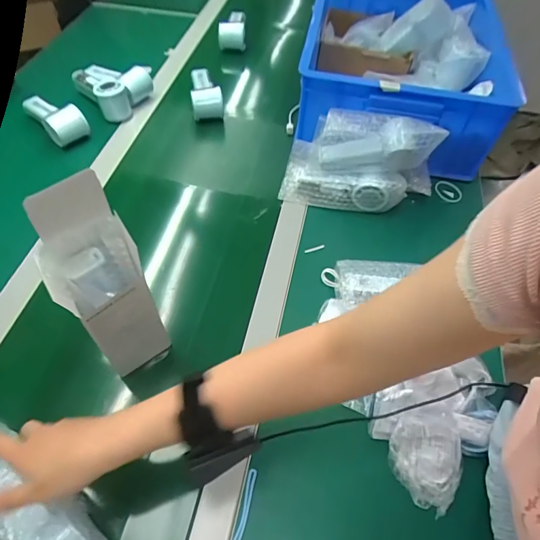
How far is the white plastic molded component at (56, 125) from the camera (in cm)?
72.6
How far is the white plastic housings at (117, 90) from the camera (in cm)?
79.6
